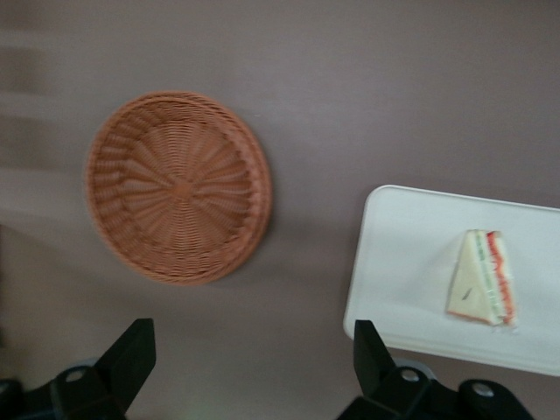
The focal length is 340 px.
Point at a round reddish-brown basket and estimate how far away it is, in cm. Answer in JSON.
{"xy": [178, 186], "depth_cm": 55.0}
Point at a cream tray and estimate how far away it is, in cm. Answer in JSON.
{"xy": [411, 262], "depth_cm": 54.1}
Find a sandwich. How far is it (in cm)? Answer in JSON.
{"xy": [481, 278], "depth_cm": 53.3}
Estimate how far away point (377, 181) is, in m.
0.527
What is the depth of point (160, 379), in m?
0.632
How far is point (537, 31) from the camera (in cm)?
47.0
